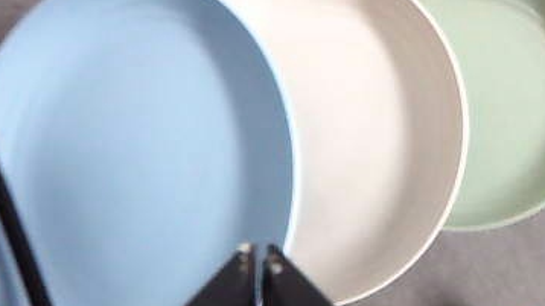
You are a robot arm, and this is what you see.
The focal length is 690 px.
Robot, how far are your fingertips from the blue plate near x=134, y=162 (inches)? -> Something like 8.9 inches.
